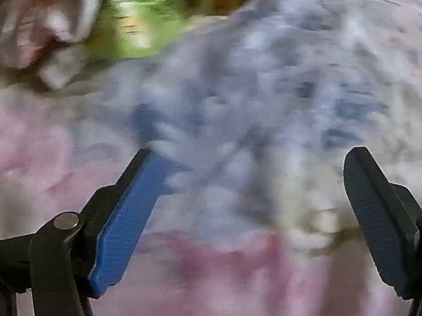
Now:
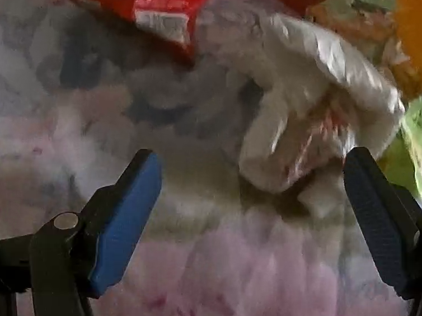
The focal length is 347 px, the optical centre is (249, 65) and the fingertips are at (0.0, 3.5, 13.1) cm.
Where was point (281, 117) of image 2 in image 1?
[12, 11]
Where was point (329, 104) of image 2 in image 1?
out of view
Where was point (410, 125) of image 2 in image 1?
[138, 8]
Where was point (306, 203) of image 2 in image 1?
[43, 76]
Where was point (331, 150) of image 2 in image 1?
[44, 25]
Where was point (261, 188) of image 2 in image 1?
[10, 66]
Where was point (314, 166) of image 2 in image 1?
[43, 44]
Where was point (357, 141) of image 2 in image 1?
[69, 17]
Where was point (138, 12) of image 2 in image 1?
out of view
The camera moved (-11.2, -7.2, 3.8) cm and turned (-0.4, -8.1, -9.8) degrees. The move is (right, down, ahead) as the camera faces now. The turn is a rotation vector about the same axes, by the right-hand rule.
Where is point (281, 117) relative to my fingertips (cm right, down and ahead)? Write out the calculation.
In image 1: (12, 11)
Lens distortion: too large to triangulate
Estimated depth ≈ 13.6 cm
Right of the camera = (x − centre x) × depth / focal length = (281 − 249) × 13.6 / 347 = 1.3 cm
Down from the camera = (y − centre y) × depth / focal length = (117 − 65) × 13.6 / 347 = 2.0 cm
From the fingertips = (right, down, depth) − fingertips = (1.3, 2.0, 13.6) − (0.0, 3.5, 13.1) = (1.3, -1.5, 0.5) cm
Would the fingertips close on that exact spot? maybe
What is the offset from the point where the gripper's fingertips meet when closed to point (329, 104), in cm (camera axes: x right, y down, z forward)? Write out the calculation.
In image 1: out of view, so can't triangulate
Estimated depth ≈ 13.3 cm
Right of the camera = (x − centre x) × depth / focal length = (329 − 249) × 13.3 / 347 = 3.1 cm
Down from the camera = (y − centre y) × depth / focal length = (104 − 65) × 13.3 / 347 = 1.5 cm
From the fingertips = (right, down, depth) − fingertips = (3.1, 1.5, 13.3) − (0.0, 3.5, 13.1) = (3.1, -2.0, 0.2) cm
Would the fingertips close on that exact spot? no
